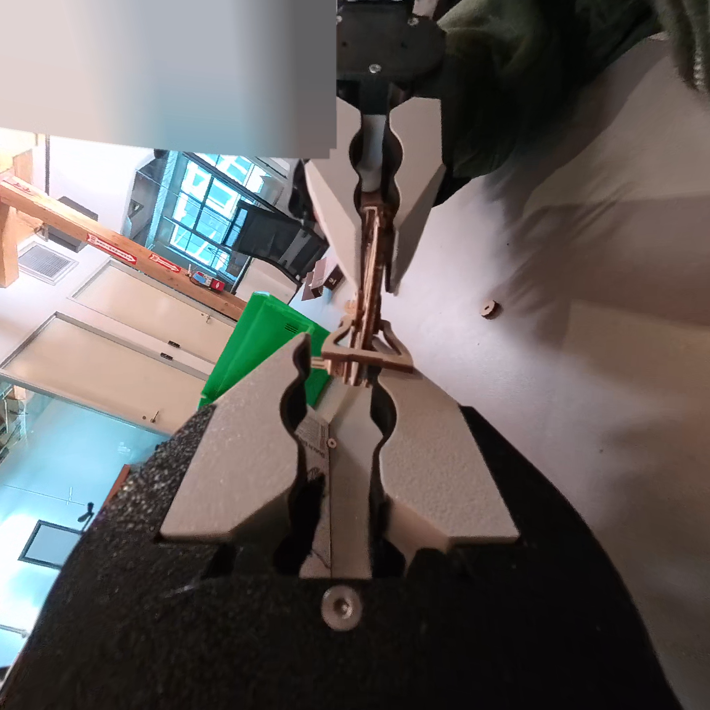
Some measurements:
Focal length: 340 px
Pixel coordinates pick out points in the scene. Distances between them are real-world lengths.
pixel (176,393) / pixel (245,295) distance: 164.9 centimeters
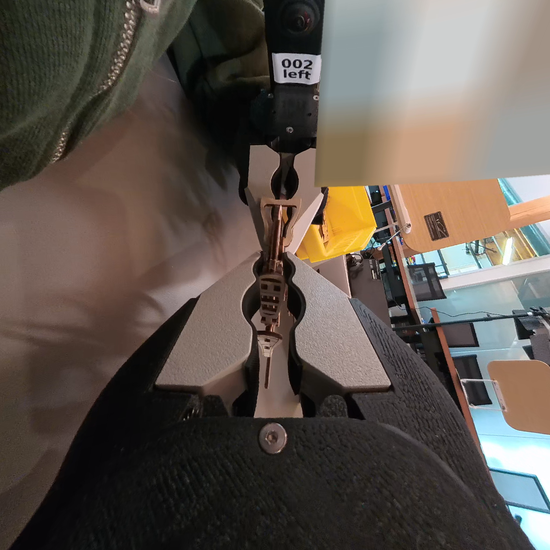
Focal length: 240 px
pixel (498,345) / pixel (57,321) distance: 422.3 centimeters
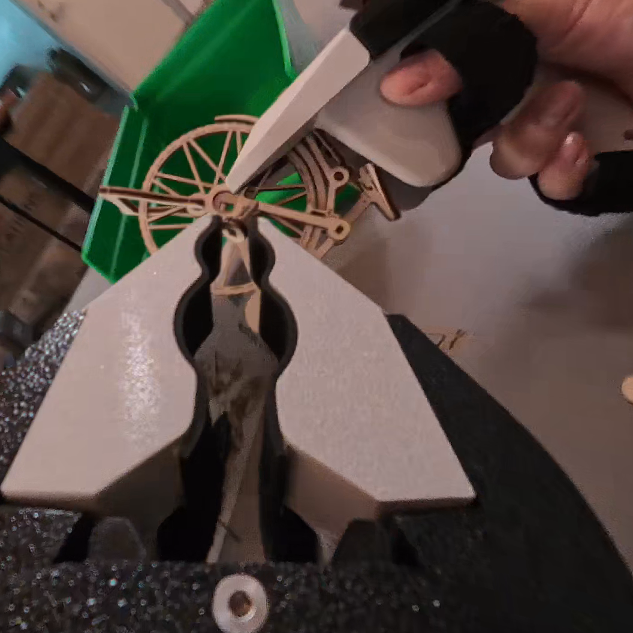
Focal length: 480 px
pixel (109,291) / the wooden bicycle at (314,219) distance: 9.5 centimeters
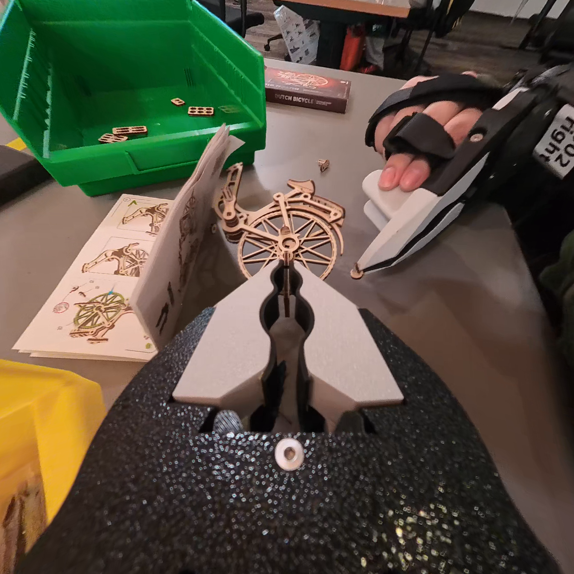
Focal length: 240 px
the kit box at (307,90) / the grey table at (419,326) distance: 41.9 centimeters
